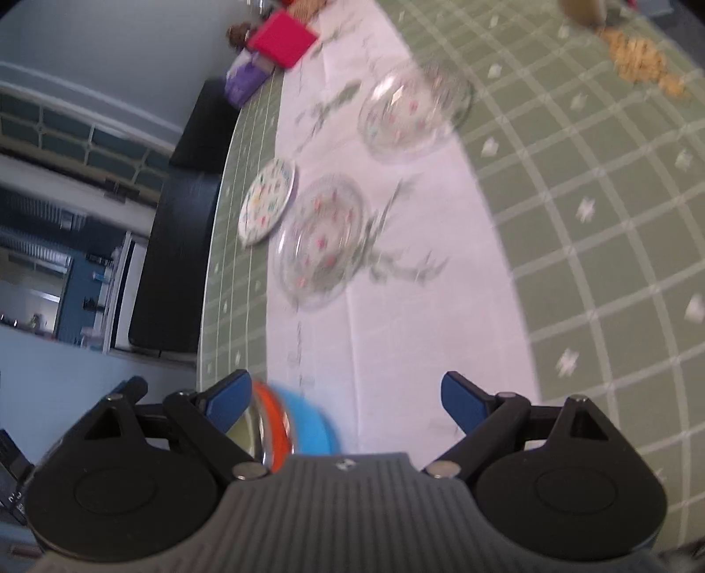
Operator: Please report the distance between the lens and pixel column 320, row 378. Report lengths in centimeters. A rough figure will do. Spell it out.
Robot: thirty-two centimetres
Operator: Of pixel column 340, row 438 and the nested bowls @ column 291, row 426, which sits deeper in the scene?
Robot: pixel column 340, row 438
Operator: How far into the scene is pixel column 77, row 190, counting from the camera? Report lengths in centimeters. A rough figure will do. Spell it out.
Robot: one hundred forty-two centimetres
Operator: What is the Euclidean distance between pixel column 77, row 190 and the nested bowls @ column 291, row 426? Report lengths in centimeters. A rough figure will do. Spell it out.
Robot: two hundred eleven centimetres
